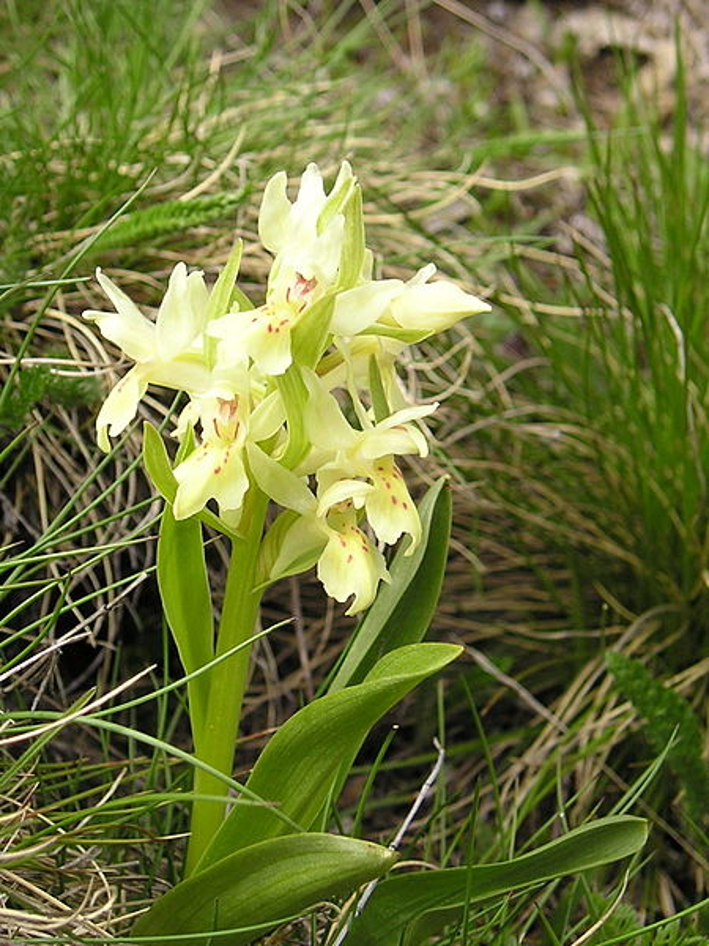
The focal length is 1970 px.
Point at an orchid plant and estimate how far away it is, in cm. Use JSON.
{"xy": [331, 516], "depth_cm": 31.7}
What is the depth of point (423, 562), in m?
0.349
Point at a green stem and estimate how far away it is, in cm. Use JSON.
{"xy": [226, 680], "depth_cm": 32.8}
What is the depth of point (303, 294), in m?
0.302
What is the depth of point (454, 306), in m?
0.309
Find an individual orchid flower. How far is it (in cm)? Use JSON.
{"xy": [292, 267], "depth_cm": 30.3}
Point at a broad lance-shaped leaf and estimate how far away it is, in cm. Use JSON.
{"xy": [323, 748], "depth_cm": 31.3}
